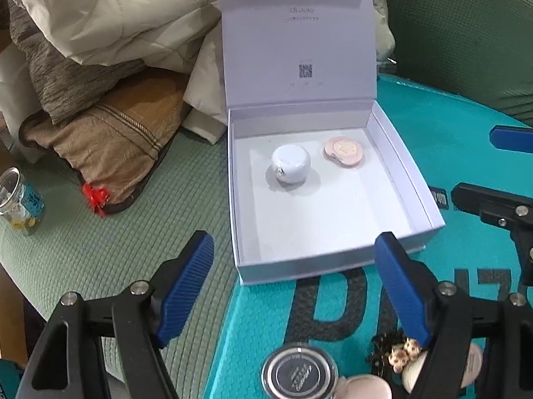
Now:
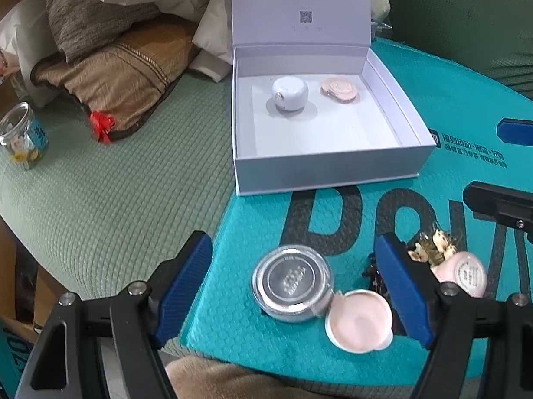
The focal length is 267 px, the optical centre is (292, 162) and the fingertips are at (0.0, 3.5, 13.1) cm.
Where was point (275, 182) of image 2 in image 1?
[279, 276]
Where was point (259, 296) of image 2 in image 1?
[268, 389]
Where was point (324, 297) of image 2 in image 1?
[329, 389]
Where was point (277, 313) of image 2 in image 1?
out of view
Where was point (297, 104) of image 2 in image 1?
[298, 177]
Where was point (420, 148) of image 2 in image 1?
[430, 231]
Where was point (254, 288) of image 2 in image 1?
[263, 381]
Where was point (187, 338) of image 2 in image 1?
out of view
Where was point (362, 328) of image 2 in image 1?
out of view
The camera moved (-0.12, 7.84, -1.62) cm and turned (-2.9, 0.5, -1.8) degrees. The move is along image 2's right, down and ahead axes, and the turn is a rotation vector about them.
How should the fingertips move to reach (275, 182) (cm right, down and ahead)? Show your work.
Same point in image 1: (279, 276)
Lens distortion: too large to triangulate
Depth ≈ 26.6 cm
Right of the camera = (x - centre x) × depth / focal length = (275 - 292) × 26.6 / 267 = -1.7 cm
Down from the camera = (y - centre y) × depth / focal length = (182 - 162) × 26.6 / 267 = 2.0 cm
From the fingertips = (right, down, depth) - fingertips = (-1.7, 2.0, 26.6) - (0.0, 3.5, 13.1) = (-1.7, -1.5, 13.5) cm
Between the fingers? no
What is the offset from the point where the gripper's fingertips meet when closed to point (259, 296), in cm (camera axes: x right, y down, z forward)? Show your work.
Same point in image 1: (268, 389)
Lens distortion: too large to triangulate
Depth ≈ 18.3 cm
Right of the camera ≈ -2.5 cm
Down from the camera ≈ 10.2 cm
From the fingertips = (right, down, depth) - fingertips = (-2.5, 10.2, 18.3) - (0.0, 3.5, 13.1) = (-2.5, 6.7, 5.2) cm
Between the fingers? no
